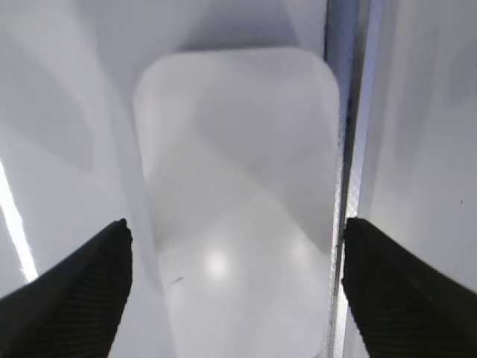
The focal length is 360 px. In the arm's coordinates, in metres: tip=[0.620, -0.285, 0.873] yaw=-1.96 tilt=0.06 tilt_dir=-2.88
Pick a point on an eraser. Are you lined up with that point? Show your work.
Eraser: pixel (238, 187)
Where the gripper would land: (234, 217)
Error right in the image ≈ 0.001 m
Error up in the image ≈ 0.012 m
Image right, in the arm's axes = (cos(yaw), sin(yaw)) = (cos(-1.96), sin(-1.96)) = (-0.379, -0.925)
Image up, in the arm's axes = (-sin(yaw), cos(yaw)) = (0.925, -0.379)
Move = error right × image right + error up × image up = 0.001 × (-0.379, -0.925) + 0.012 × (0.925, -0.379) = (0.011, -0.005) m
New position = tip + move = (0.620, -0.285) + (0.011, -0.005) = (0.631, -0.290) m
Length of the move = √(0.011² + (-0.005)²) = 0.012 m
Lined up (within 0.02 m)? 0.012 < 0.02, so yes
